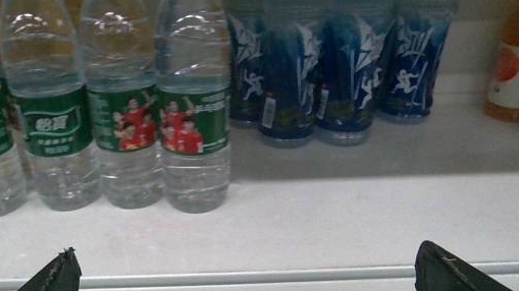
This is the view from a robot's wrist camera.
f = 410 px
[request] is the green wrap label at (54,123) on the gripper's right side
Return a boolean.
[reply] false
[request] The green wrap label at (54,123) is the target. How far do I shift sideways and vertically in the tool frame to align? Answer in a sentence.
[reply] The gripper should go 13.4 centimetres to the left and 6.3 centimetres down.
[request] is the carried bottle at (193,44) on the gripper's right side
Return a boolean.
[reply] false
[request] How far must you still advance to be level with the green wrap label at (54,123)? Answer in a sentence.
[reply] Counting only the direction the gripper points, the green wrap label at (54,123) is ahead of the jaw tips by 24.1 centimetres.
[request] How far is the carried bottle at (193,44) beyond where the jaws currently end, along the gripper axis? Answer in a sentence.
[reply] The approach-axis offset between the TCP and the carried bottle at (193,44) is 24.4 centimetres.
